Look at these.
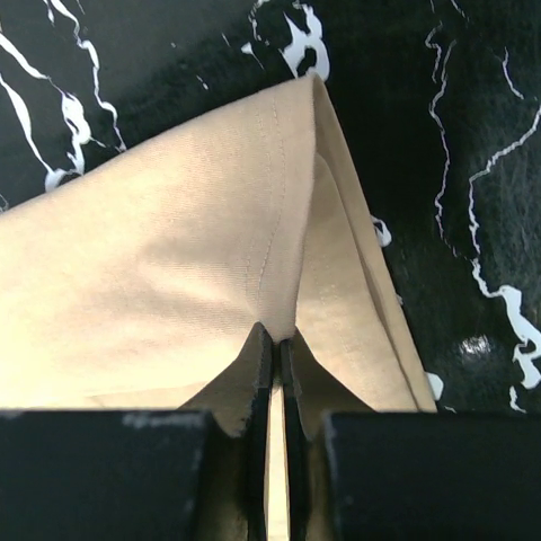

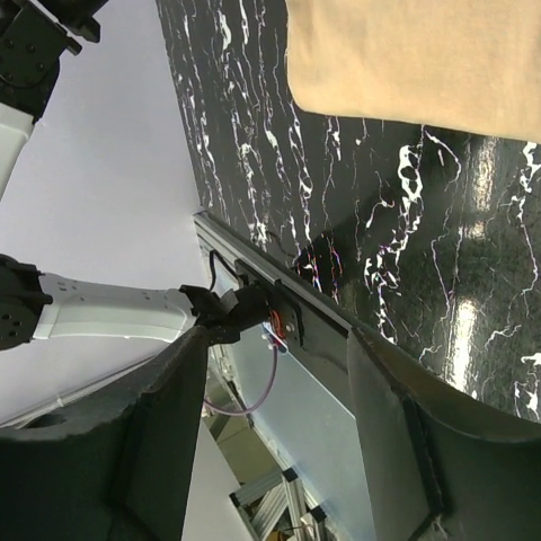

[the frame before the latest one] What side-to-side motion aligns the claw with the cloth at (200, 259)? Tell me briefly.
Roughly 1.3 in to the left.
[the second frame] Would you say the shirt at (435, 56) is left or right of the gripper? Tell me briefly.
The shirt at (435, 56)? right.
